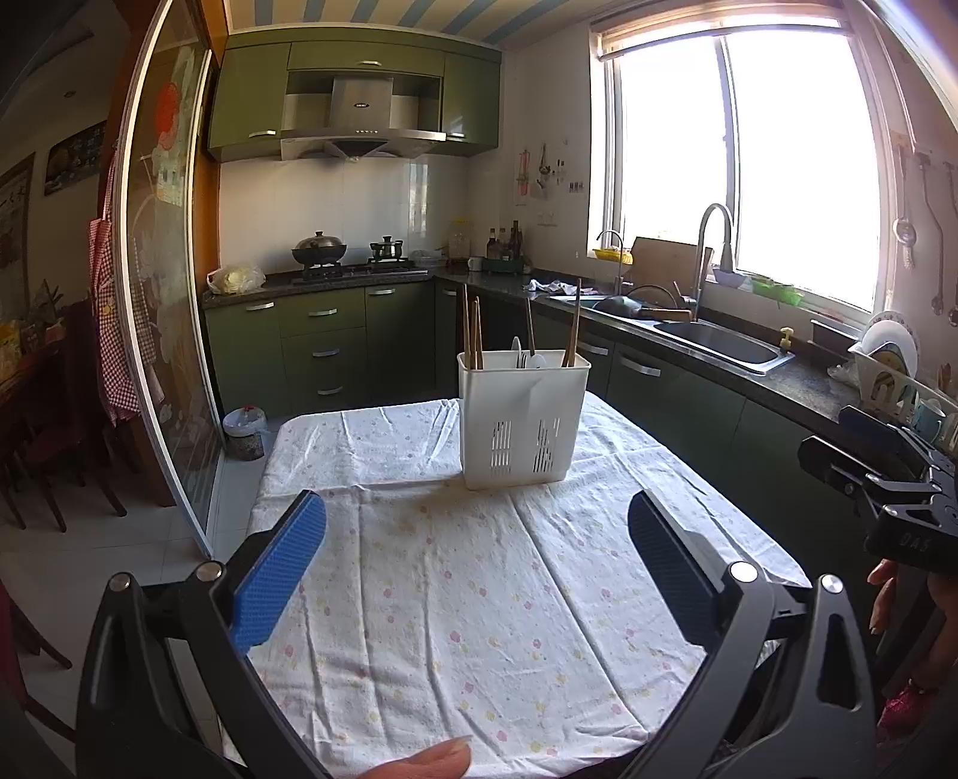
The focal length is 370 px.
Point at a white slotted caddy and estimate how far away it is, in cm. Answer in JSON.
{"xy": [523, 417], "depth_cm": 40.4}
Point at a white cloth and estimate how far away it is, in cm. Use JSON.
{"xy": [479, 600], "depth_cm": 29.4}
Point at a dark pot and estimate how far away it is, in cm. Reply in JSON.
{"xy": [319, 249], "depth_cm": 176.3}
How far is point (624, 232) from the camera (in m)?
1.602
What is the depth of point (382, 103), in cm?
162.2
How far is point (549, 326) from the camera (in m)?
1.193
